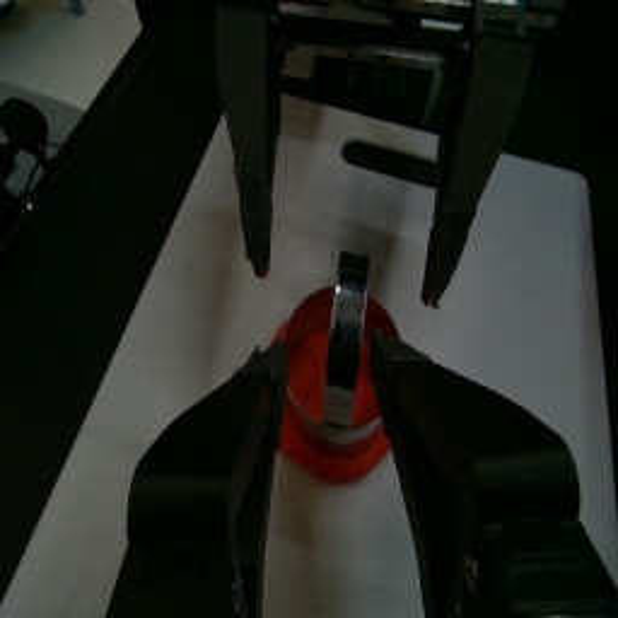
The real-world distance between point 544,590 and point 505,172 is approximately 289 millimeters.
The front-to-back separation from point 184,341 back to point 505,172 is 67 millimeters.
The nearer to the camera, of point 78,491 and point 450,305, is point 78,491.
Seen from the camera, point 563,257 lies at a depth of 268 millimeters.
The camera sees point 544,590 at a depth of 63 millimeters.
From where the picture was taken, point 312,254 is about 262 millimeters away.
